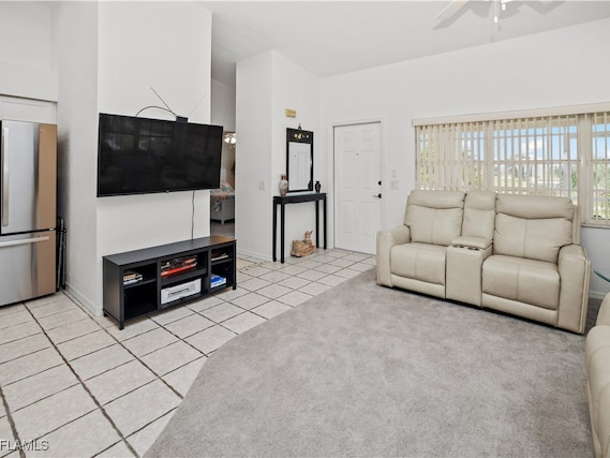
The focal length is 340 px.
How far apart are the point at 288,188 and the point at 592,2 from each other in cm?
372

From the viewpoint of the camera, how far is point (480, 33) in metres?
3.65

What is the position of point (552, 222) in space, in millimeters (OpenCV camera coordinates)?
(2307, -60, 3066)

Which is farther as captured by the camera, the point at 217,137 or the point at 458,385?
the point at 217,137

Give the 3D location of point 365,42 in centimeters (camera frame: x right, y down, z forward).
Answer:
(72, -224, 403)

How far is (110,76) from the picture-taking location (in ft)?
9.27

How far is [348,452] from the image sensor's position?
1.47 metres

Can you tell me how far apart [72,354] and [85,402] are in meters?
0.63

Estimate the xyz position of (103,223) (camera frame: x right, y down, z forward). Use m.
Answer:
(-1.67, -0.04, 2.88)

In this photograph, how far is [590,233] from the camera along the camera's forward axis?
11.1 ft

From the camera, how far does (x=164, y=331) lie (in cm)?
266

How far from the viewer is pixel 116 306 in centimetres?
269

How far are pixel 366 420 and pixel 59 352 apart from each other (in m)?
2.07

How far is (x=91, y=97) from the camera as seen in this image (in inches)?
113

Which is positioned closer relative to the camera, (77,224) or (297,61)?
(77,224)

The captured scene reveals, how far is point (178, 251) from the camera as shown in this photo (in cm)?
297

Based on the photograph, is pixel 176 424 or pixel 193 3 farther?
pixel 193 3

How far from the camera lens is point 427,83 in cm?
438

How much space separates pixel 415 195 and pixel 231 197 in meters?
4.63

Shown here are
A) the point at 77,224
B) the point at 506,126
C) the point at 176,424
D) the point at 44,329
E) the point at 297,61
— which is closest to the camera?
the point at 176,424

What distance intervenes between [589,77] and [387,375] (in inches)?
143

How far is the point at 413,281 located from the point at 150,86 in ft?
10.1

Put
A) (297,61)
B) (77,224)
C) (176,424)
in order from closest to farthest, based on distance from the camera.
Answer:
1. (176,424)
2. (77,224)
3. (297,61)
